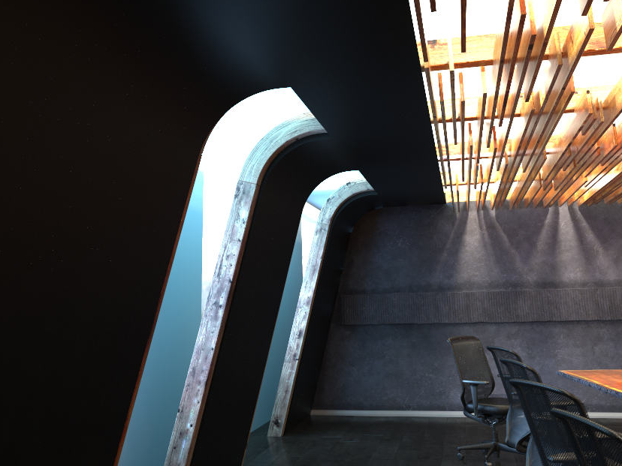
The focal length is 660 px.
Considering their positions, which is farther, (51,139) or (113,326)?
(113,326)

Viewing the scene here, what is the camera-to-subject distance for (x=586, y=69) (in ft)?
18.6

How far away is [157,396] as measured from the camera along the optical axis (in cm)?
649

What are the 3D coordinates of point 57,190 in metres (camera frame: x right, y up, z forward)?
(-1.17, 0.20, 3.05)

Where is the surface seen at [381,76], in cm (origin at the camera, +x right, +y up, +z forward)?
(45, 100, 415)

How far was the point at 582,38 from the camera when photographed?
3.36 m

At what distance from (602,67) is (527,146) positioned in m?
0.94

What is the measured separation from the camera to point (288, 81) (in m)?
4.21

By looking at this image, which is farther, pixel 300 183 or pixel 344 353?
pixel 344 353

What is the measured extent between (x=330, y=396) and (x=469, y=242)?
312 cm

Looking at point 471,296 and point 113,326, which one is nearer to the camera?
point 113,326

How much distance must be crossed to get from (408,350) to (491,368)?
121 cm

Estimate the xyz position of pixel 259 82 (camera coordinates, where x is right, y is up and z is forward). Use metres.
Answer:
(-0.34, 0.97, 4.19)

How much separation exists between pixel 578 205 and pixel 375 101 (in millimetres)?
6112

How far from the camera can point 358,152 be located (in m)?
6.38

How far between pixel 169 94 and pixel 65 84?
0.88m

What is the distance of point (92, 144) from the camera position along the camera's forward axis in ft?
10.6

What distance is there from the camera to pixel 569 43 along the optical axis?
3.74 m

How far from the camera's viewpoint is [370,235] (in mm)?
10505

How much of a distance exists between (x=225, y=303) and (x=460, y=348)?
3.08m

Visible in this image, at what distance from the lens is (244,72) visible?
399cm

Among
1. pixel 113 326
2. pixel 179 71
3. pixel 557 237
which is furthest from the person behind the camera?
pixel 557 237

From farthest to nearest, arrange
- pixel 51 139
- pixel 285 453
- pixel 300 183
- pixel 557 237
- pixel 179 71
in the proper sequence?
pixel 557 237 → pixel 285 453 → pixel 300 183 → pixel 179 71 → pixel 51 139
